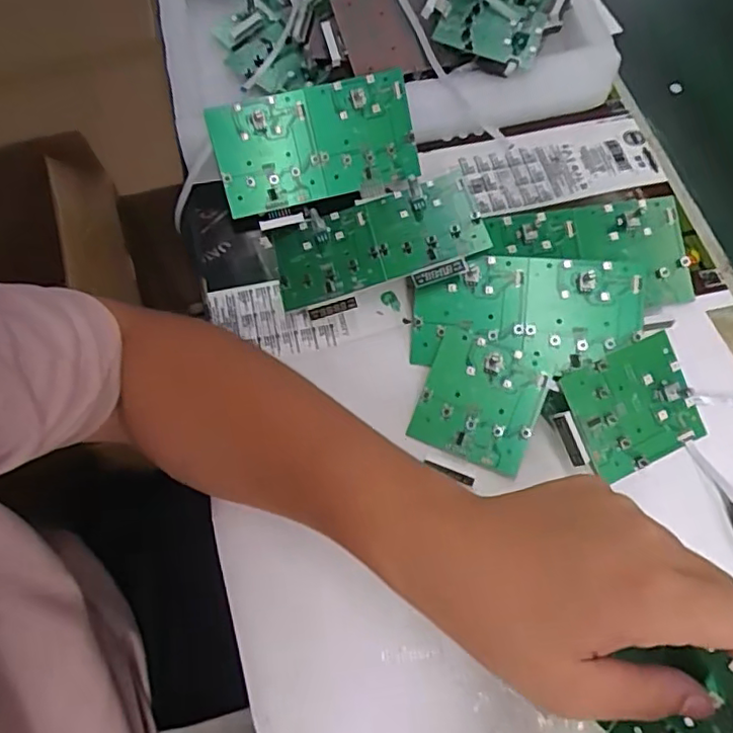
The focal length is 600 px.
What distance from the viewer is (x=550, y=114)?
0.499 metres

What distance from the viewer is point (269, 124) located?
0.452 meters

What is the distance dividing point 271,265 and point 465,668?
0.301m

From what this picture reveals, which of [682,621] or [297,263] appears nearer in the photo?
[682,621]

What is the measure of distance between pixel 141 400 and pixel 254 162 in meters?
0.212

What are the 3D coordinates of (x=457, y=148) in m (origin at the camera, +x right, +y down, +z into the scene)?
(0.075, -0.182, 0.496)

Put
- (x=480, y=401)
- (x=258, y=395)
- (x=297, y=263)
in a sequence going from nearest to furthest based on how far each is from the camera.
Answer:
1. (x=258, y=395)
2. (x=480, y=401)
3. (x=297, y=263)

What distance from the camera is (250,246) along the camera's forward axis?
1.504 ft

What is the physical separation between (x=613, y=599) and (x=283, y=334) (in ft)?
0.891

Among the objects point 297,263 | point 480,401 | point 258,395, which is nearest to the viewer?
point 258,395

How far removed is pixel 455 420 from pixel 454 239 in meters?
0.126

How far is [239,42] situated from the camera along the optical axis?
1.658ft

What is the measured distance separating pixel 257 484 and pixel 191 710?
0.263 metres

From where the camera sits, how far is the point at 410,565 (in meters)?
0.266

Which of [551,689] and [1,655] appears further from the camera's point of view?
[1,655]

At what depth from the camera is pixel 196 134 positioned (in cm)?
45.1

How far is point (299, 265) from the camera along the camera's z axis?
436 mm

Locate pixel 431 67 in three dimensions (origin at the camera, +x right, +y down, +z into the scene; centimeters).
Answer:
(5.2, -23.7, 47.3)

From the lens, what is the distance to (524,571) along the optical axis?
242 mm

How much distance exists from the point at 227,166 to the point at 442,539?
0.327m

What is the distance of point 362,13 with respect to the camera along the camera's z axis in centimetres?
47.6

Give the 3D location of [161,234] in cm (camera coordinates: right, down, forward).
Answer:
(-23.3, -15.0, 67.9)

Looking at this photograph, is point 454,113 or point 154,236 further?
point 154,236
